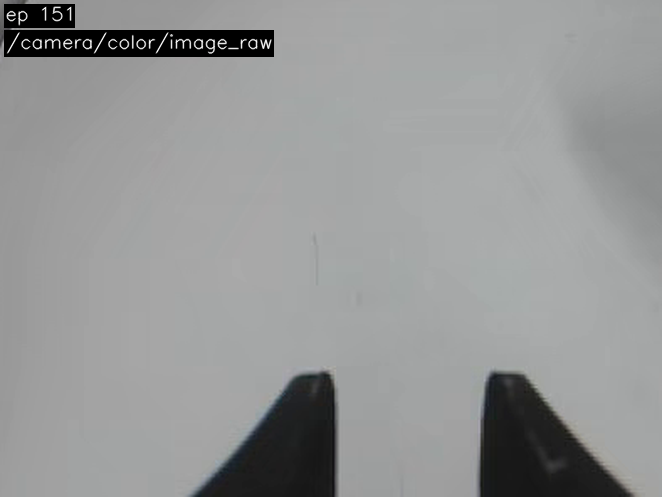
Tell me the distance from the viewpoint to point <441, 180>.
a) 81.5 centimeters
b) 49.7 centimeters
b) 49.7 centimeters
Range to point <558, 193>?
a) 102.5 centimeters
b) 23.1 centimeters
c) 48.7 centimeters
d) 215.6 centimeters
c) 48.7 centimeters
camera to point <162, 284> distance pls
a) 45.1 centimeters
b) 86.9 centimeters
a) 45.1 centimeters
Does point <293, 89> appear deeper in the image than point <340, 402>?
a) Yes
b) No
a) Yes
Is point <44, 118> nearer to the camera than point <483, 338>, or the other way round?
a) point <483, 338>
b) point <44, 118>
a) point <483, 338>
